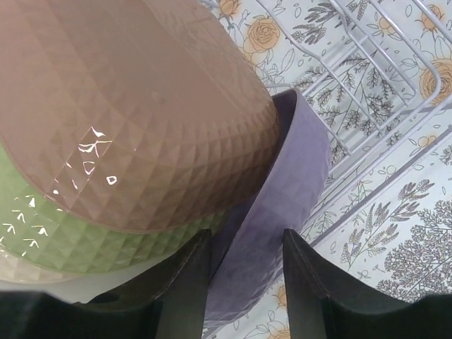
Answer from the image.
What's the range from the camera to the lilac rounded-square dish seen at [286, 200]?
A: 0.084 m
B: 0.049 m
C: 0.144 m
C: 0.144 m
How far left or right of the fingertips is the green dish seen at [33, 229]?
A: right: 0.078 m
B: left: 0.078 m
B: left: 0.078 m
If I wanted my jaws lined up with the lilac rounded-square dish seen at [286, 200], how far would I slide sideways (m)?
right: 0.017 m
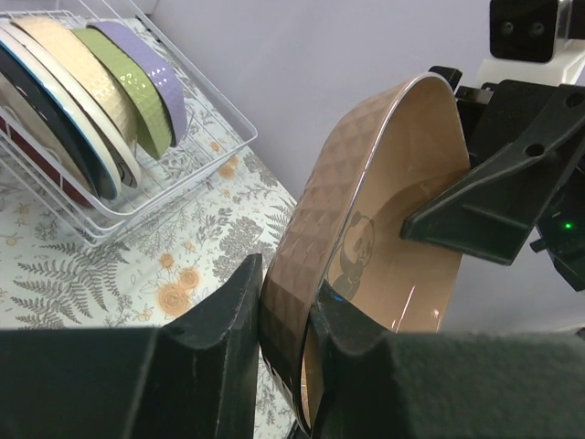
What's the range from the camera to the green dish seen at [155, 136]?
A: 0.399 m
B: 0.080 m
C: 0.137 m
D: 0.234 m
A: 0.399 m
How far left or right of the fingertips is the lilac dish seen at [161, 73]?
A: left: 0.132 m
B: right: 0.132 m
A: left: 0.132 m
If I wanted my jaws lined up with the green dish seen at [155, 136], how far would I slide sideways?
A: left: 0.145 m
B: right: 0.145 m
A: left: 0.145 m
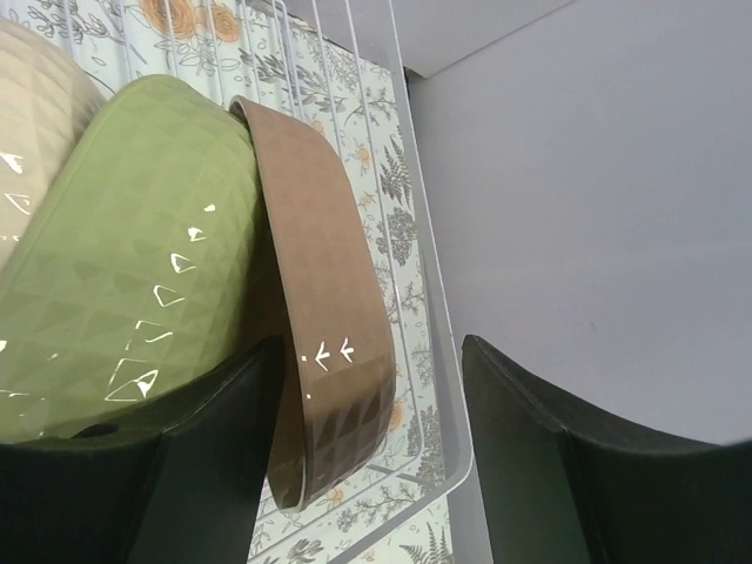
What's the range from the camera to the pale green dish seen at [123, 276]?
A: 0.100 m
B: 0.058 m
A: 0.100 m
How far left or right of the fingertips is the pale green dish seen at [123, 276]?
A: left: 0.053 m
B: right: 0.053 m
A: left: 0.053 m
